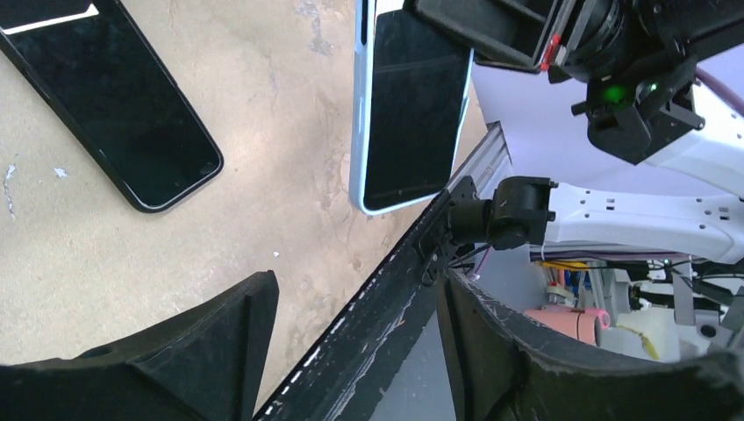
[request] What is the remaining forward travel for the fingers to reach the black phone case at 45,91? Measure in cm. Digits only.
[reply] 11.7
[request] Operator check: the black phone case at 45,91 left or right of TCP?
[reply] left
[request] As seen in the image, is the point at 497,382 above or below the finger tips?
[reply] below
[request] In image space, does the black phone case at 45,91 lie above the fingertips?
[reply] yes
